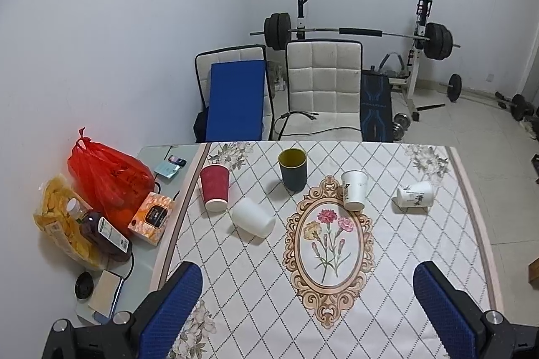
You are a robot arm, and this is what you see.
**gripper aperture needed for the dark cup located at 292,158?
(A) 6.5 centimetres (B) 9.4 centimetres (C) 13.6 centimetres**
A

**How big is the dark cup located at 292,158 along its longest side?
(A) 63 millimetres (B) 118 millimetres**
B

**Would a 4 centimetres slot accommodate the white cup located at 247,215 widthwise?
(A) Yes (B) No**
B

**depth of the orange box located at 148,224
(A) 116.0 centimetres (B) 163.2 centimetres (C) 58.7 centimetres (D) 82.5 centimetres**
C

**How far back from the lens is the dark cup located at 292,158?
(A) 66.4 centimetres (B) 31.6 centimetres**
A

